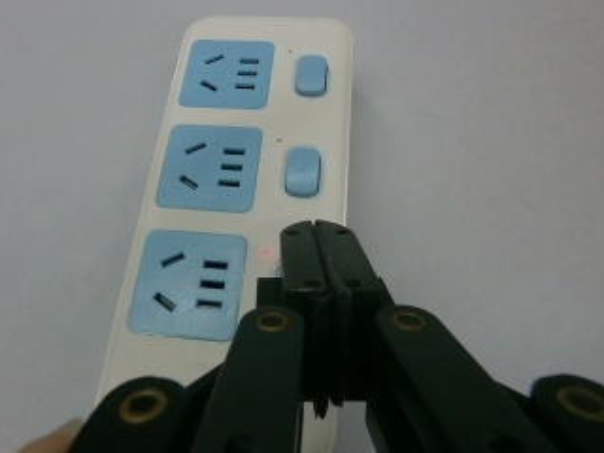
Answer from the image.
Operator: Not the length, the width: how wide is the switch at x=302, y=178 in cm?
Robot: About 1.2 cm, judging by the image.
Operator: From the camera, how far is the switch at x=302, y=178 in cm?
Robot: The depth is 14.0 cm.
